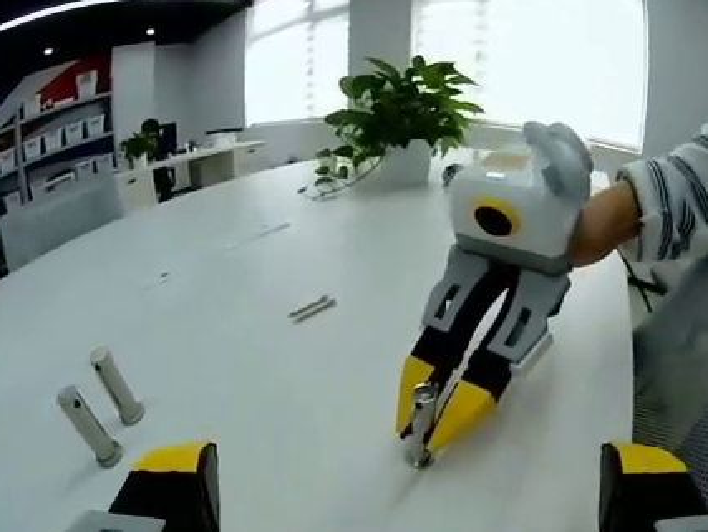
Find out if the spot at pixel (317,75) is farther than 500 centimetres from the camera No.
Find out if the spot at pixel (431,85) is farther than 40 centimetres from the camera Yes.
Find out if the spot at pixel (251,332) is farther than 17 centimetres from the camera Yes.
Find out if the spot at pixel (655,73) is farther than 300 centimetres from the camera No.
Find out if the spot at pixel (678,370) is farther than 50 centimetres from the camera No.
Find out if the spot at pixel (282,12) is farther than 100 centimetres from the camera Yes.
